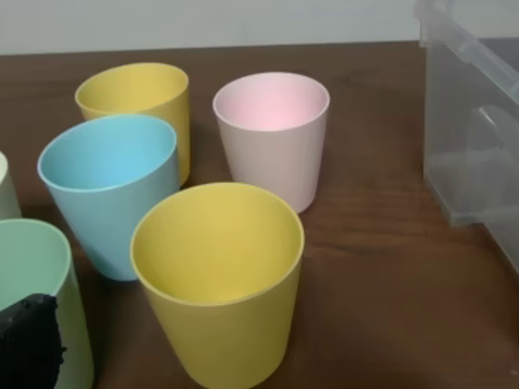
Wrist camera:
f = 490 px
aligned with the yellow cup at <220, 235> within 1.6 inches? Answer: No
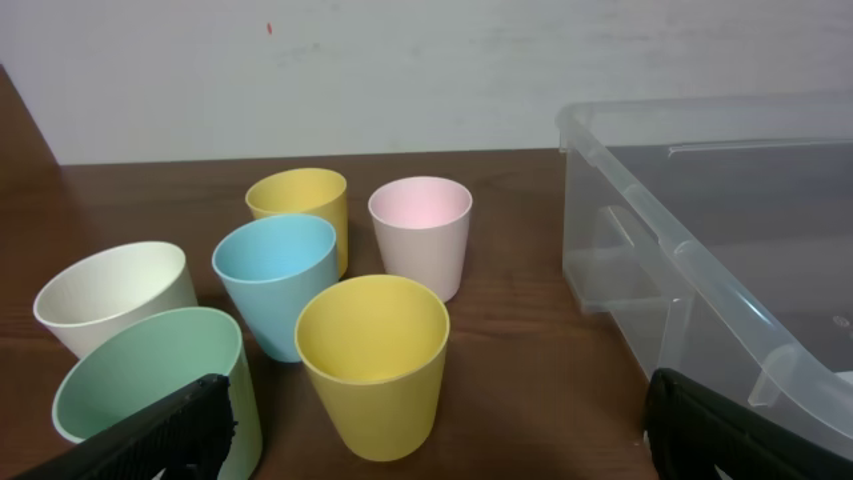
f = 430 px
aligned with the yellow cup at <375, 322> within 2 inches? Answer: No
